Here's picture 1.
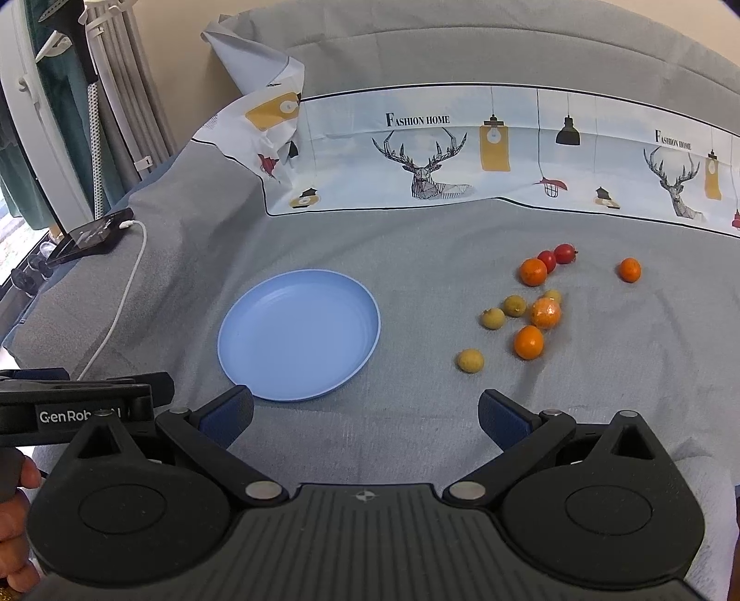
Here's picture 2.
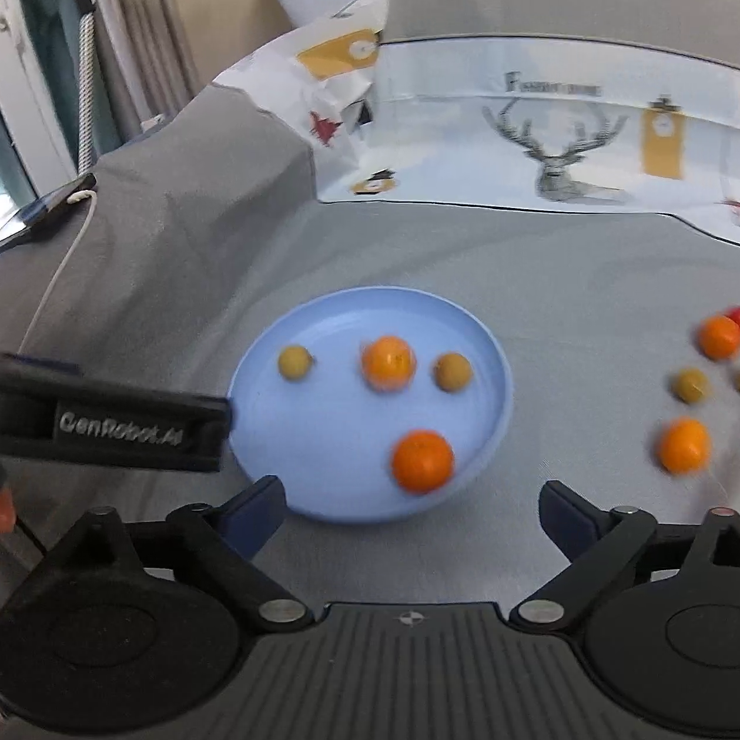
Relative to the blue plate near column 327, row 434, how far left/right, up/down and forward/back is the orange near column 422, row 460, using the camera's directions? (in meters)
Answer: 0.063 metres right, 0.009 metres down, 0.046 metres back
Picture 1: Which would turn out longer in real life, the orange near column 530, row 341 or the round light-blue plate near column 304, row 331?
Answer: the round light-blue plate
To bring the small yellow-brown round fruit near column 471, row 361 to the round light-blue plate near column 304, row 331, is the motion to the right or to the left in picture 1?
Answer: left
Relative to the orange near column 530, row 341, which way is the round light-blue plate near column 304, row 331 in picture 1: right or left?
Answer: left
